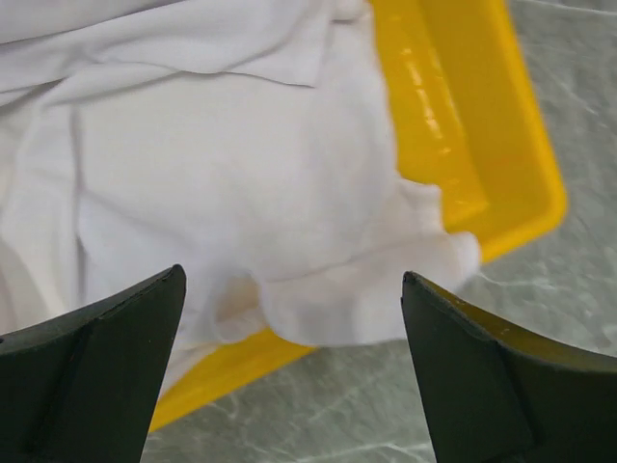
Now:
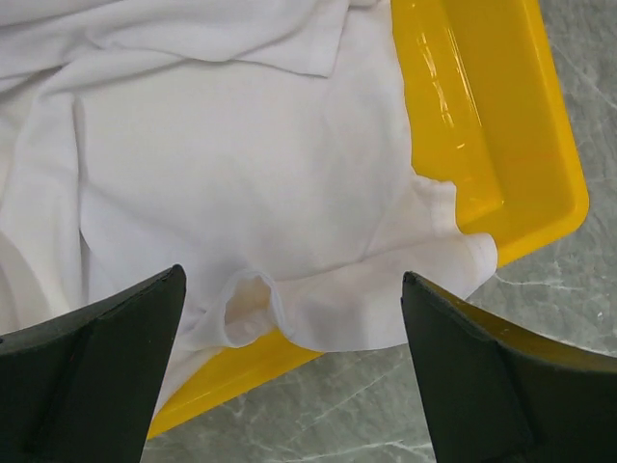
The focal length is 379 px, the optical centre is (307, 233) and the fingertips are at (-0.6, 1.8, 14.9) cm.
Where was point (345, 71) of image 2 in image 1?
[331, 82]
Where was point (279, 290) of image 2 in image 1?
[269, 289]
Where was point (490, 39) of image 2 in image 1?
[466, 47]
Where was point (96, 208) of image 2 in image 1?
[94, 214]
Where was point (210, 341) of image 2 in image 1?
[203, 340]
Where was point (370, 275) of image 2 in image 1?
[359, 274]
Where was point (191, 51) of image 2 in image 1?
[184, 64]
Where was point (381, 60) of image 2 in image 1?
[364, 70]
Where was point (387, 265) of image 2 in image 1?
[375, 264]
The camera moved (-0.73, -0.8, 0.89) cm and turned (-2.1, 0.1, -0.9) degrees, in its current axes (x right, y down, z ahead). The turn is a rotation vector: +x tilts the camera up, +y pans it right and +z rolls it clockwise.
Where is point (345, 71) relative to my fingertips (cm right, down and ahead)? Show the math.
Match in image 1: (331, 82)
Lens distortion: small
With the camera's turn undone = (331, 82) rotated by (2.1, -0.1, 0.9) degrees = (333, 66)
Disparity in x = 333 − 345 = -12 px
Pixels from centre = 333 − 307 = 26 px
Depth = (focal length × move right − pixels from centre × move ahead) ÷ disparity = (379 × (-0.73) − 26 × 0.89) ÷ (-12) = (-276.67 − 23.14) ÷ (-12) = -299.81 ÷ (-12) = 25.0 cm
Right of the camera = (x − centre x) × depth ÷ focal length = (345 − 307) × 25.0 ÷ 379 = 2.5 cm
Down from the camera = (y − centre y) × depth ÷ focal length = (71 − 233) × 25.0 ÷ 379 = -10.7 cm
Offset = (right, down, depth) − fingertips = (2.5, -10.7, 25.0) − (-0.6, 1.8, 14.9) = (3.1, -12.5, 10.1) cm
Would the fingertips close on that exact spot? no
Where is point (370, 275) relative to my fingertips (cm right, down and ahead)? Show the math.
Match in image 1: (359, 274)
Lens distortion: small
With the camera's turn undone = (359, 274) rotated by (2.1, -0.1, 0.9) degrees = (358, 261)
Disparity in y = 261 − 275 = -14 px
Pixels from centre = 261 − 233 = 28 px
Depth = (focal length × move down − pixels from centre × move ahead) ÷ disparity = (379 × (-0.8) − 28 × 0.89) ÷ (-14) = (-303.2 − 24.92) ÷ (-14) = -328.12 ÷ (-14) = 23.4 cm
Right of the camera = (x − centre x) × depth ÷ focal length = (370 − 307) × 23.4 ÷ 379 = 3.9 cm
Down from the camera = (y − centre y) × depth ÷ focal length = (275 − 233) × 23.4 ÷ 379 = 2.6 cm
Offset = (right, down, depth) − fingertips = (3.9, 2.6, 23.4) − (-0.6, 1.8, 14.9) = (4.5, 0.8, 8.5) cm
Would the fingertips close on that exact spot? no
